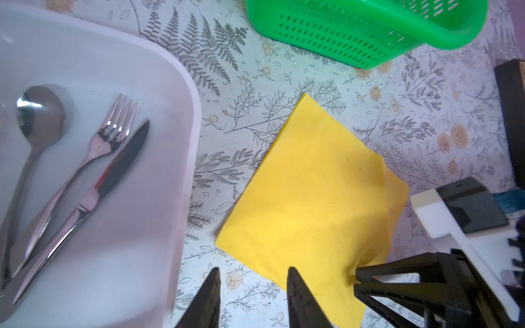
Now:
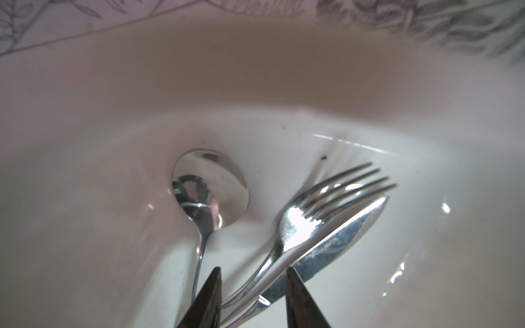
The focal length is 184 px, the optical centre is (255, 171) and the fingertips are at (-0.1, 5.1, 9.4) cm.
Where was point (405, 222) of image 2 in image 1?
[168, 142]
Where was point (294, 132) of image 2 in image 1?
[96, 93]
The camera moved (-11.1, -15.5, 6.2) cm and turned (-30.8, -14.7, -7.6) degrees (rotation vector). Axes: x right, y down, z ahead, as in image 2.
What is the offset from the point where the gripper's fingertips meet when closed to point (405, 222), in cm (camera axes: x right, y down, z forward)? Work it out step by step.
Same point in image 1: (168, 142)
Lens distortion: small
Corrected for the turn = (168, 142) rotated by (30.8, 14.7, 7.6) degrees = (218, 15)
Shift in y = 15 − 222 = -207 px
Pixels from centre = 15 − 171 = -156 px
Depth = (focal length × move down − pixels from centre × move ahead) / shift = (184 × (-15.5) − (-156) × 6.2) / (-207) = (-2852 − (-967.2)) / (-207) = -1884.8 / (-207) = 9.1 cm
Right of the camera ≈ 7.5 cm
Down from the camera ≈ 2.4 cm
Offset = (right, down, depth) − fingertips = (7.5, 2.4, 9.1) − (-0.1, 5.1, 9.4) = (7.6, -2.7, -0.3) cm
Between the fingers? no
